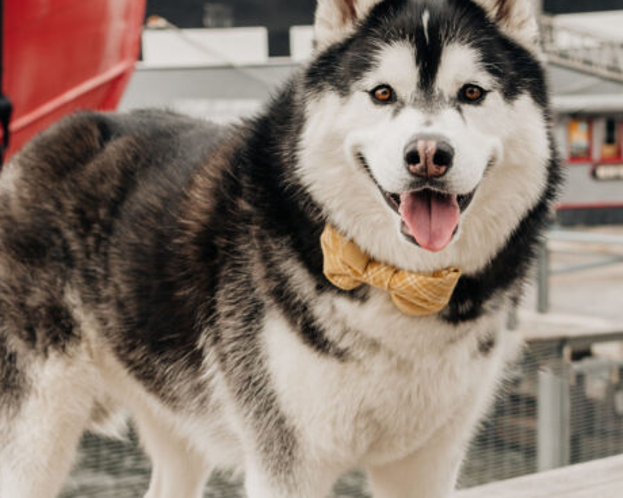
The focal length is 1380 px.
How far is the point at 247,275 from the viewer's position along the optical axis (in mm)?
2322

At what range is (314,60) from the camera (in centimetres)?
221

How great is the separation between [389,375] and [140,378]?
613mm

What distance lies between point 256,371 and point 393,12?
0.62 m

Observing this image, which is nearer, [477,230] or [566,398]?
[477,230]

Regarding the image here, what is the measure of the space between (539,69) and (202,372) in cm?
78

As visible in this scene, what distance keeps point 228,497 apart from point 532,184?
312 inches

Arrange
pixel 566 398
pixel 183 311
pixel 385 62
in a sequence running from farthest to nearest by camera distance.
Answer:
pixel 566 398
pixel 183 311
pixel 385 62

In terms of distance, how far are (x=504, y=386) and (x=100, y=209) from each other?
1.01 meters

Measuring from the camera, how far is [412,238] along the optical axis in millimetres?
2034

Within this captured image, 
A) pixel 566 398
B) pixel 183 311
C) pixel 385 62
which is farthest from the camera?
pixel 566 398

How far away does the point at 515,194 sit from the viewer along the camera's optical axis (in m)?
2.13

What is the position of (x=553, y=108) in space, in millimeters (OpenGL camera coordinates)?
(411, 239, -2335)

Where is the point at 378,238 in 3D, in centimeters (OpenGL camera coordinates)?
(10, 2, -213)

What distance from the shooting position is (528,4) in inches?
86.2

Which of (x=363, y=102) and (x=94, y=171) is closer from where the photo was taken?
(x=363, y=102)

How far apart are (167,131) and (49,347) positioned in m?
0.49

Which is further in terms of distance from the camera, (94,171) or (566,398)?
(566,398)

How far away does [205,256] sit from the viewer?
95.2 inches

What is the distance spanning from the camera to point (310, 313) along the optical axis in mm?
2201

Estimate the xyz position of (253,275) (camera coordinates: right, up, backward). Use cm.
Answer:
(-9, -4, -231)

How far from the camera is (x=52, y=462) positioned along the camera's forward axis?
264 centimetres

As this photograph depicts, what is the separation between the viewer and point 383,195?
2065mm
